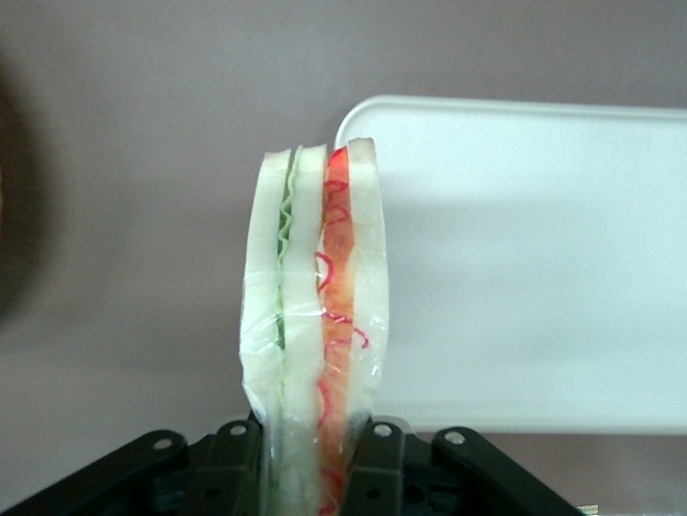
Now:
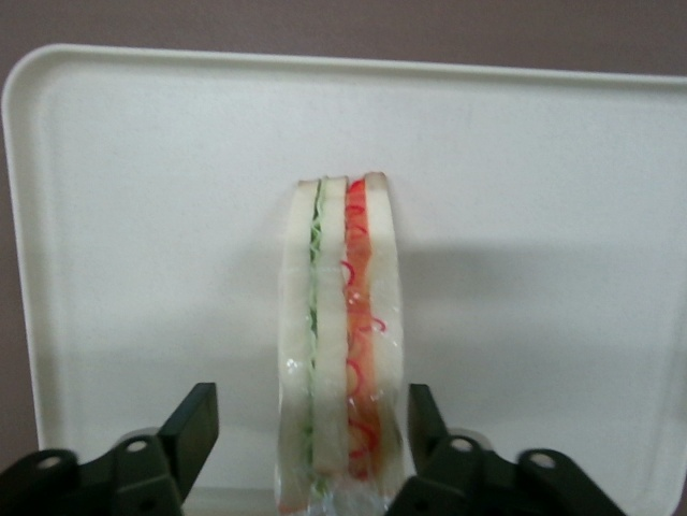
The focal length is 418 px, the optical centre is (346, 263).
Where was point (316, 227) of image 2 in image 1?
moved
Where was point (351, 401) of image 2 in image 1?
moved
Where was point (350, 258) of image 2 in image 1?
moved
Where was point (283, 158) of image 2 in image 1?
[520, 174]
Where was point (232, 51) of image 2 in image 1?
[494, 97]
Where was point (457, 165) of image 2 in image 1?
[639, 177]
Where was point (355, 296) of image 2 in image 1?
moved
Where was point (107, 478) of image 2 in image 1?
on the gripper
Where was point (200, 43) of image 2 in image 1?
[472, 92]
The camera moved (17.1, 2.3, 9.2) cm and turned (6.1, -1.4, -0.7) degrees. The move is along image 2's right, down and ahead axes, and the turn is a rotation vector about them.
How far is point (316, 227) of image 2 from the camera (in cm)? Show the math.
Same point in image 1: it moved, so can't triangulate
Depth by eye ≈ 17.7 cm
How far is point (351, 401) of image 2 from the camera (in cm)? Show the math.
Same point in image 1: it moved, so can't triangulate
Depth by eye ≈ 15.1 cm
